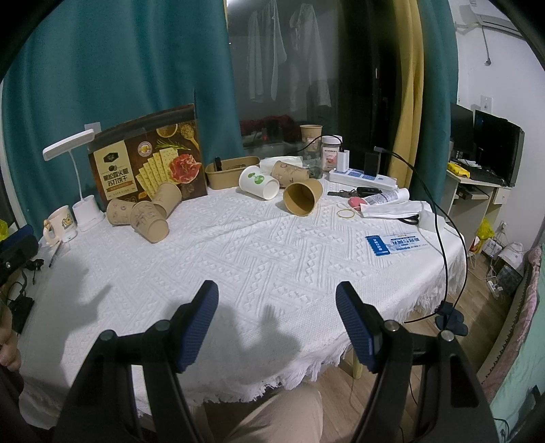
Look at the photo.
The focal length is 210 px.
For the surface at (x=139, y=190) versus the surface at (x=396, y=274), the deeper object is the surface at (x=139, y=190).
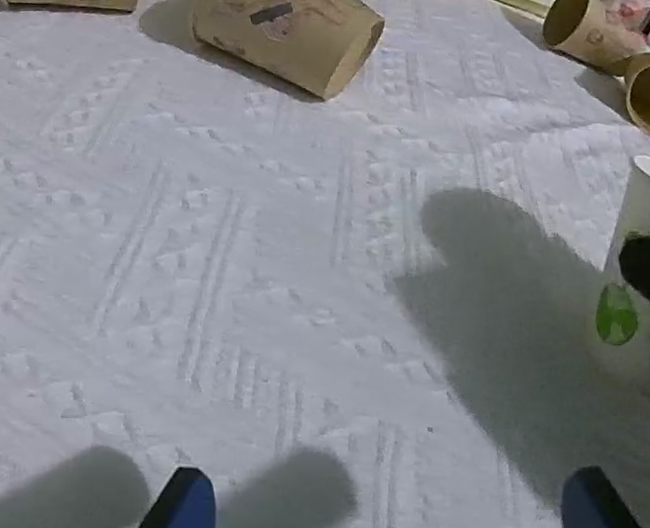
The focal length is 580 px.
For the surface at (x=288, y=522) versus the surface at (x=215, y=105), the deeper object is the surface at (x=215, y=105).
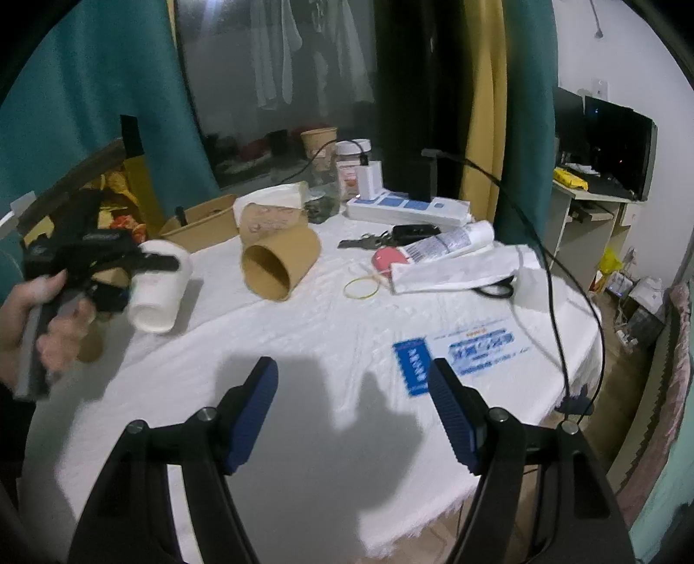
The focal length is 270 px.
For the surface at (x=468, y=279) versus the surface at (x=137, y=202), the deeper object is the surface at (x=137, y=202).
